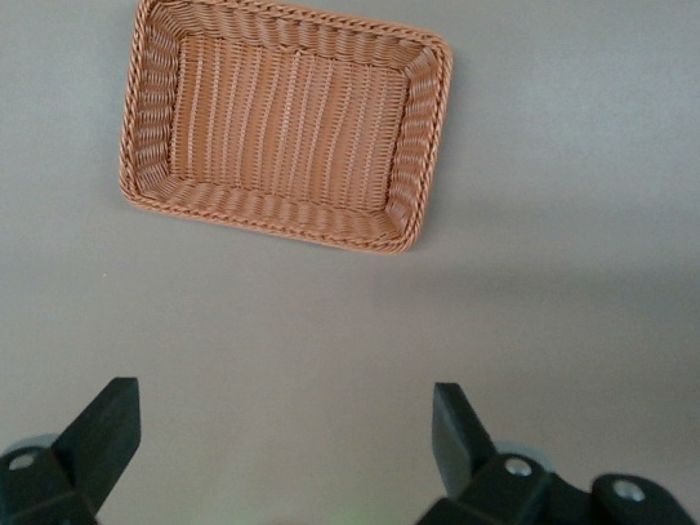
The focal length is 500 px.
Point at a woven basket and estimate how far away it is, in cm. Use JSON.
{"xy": [279, 119], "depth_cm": 60.2}
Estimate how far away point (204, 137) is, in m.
0.608
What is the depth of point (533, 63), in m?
0.587
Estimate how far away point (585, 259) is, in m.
0.621
